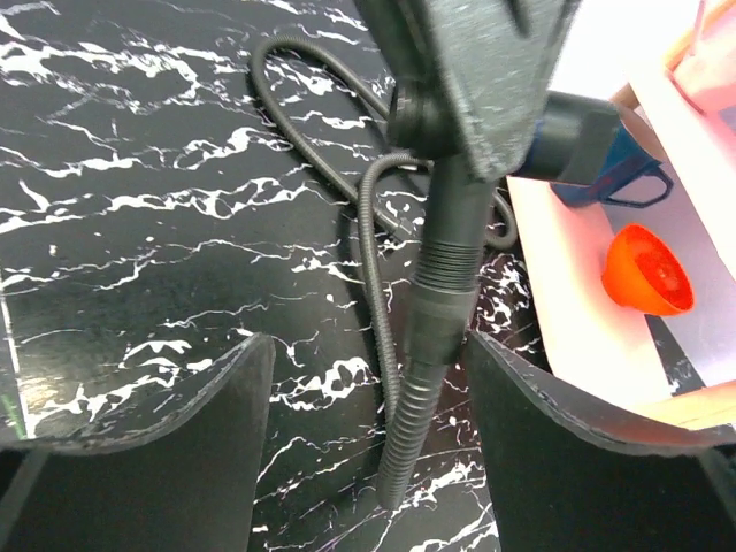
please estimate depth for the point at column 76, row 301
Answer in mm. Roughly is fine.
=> The point at column 76, row 301 is at a depth of 256 millimetres.
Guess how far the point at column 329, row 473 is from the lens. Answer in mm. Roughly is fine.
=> The camera sees the point at column 329, row 473 at a depth of 283 millimetres.
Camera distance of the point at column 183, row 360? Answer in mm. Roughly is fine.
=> Looking through the camera, the point at column 183, row 360 is about 271 millimetres away.
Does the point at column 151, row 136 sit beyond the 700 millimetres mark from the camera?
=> No
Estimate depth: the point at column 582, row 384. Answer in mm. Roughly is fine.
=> The picture puts the point at column 582, row 384 at a depth of 417 millimetres.
